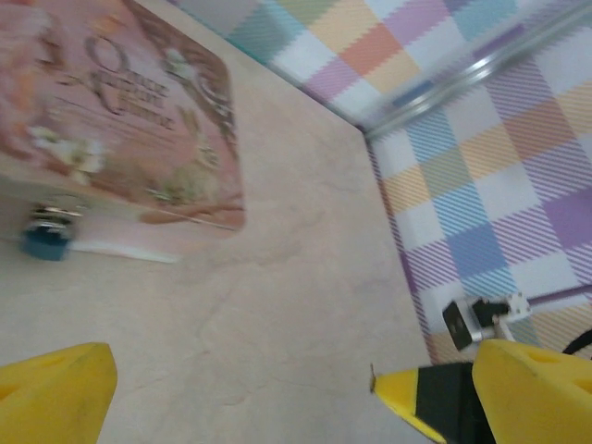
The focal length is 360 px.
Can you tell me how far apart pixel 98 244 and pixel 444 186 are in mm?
683

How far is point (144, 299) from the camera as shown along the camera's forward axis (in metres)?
0.285

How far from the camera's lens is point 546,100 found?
0.659m

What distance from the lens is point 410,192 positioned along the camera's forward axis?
79.9 centimetres

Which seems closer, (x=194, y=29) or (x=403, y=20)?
(x=194, y=29)

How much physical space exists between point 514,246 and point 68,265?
693 millimetres

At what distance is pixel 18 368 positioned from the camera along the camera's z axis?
0.075 metres

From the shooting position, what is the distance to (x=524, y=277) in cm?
63.8

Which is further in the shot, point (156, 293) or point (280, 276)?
point (280, 276)

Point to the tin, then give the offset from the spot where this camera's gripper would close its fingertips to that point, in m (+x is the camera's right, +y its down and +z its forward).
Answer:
[120, 111], offset (-0.108, -0.106, 0.136)

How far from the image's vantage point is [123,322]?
26.6 centimetres

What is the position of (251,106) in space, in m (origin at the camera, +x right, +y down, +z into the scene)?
(-0.055, -0.163, 0.507)

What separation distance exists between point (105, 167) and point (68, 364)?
0.506 ft

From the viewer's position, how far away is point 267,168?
0.480 m

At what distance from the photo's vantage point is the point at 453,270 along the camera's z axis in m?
0.717

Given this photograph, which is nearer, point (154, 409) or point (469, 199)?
point (154, 409)

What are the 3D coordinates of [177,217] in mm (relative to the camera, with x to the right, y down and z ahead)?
(-73, -3, 232)

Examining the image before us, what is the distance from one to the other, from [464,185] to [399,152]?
0.169 meters
